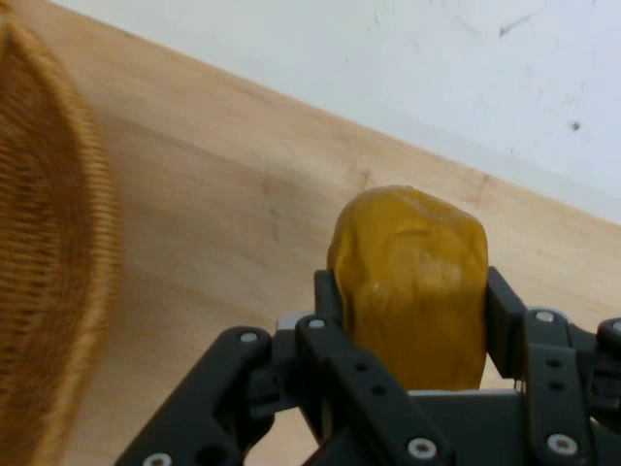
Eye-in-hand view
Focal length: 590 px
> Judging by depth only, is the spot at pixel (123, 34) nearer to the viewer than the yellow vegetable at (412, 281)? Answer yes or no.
no
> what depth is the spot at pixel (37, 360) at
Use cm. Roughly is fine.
That's 29 cm.
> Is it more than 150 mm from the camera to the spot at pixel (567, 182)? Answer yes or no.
yes
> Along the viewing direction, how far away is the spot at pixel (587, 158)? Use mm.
Looks like 356 mm.
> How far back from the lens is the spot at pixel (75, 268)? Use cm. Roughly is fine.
30 cm, roughly.
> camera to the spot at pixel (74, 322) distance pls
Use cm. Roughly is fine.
I'd say 29 cm.
